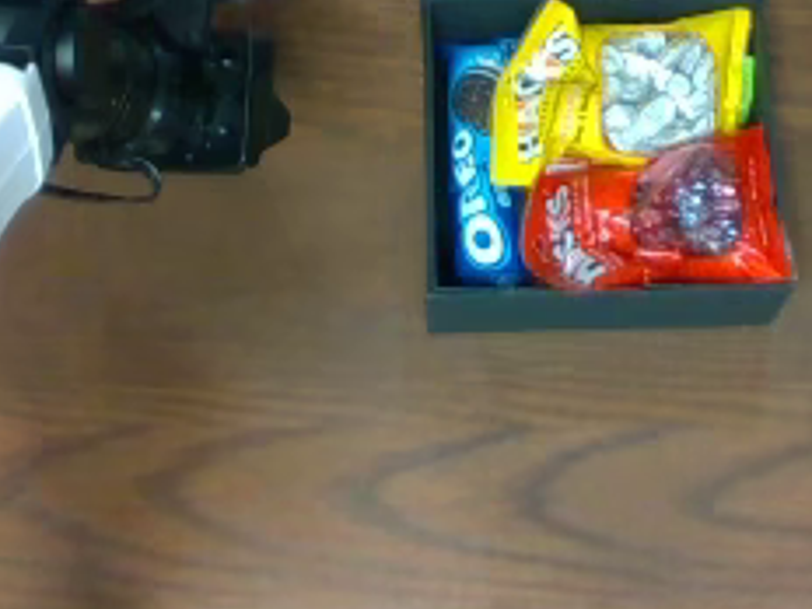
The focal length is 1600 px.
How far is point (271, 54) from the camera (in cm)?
75.6
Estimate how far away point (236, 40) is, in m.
0.741
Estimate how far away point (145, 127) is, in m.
0.718
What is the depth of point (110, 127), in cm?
70.4
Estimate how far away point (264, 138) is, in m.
0.818
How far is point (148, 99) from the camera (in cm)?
71.0
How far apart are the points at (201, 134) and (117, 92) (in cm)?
6.3
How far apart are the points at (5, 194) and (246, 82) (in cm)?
18.7
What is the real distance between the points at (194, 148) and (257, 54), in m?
0.054
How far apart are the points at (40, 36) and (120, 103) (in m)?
0.119
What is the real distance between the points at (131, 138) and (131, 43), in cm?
4.3
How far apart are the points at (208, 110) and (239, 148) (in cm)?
2.7
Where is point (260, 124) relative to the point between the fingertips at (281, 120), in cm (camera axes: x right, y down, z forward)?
-0.9, 0.3, -1.3
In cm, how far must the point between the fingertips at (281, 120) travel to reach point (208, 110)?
10.3
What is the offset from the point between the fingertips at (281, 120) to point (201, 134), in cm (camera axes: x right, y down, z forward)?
-2.5, 1.4, -9.9
